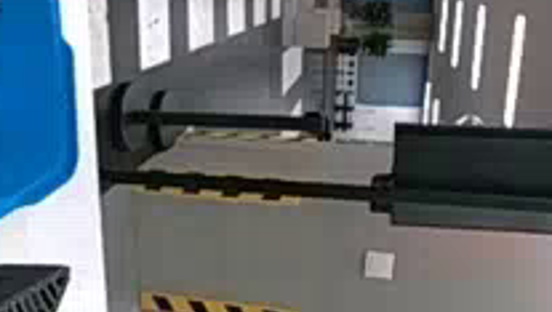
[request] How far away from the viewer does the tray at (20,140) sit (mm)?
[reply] 504 mm
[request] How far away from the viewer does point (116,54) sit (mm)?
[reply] 2490 mm
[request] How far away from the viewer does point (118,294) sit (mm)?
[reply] 2689 mm
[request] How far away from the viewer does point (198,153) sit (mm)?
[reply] 3043 mm
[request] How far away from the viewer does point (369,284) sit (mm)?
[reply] 2703 mm
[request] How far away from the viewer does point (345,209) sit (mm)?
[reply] 2625 mm
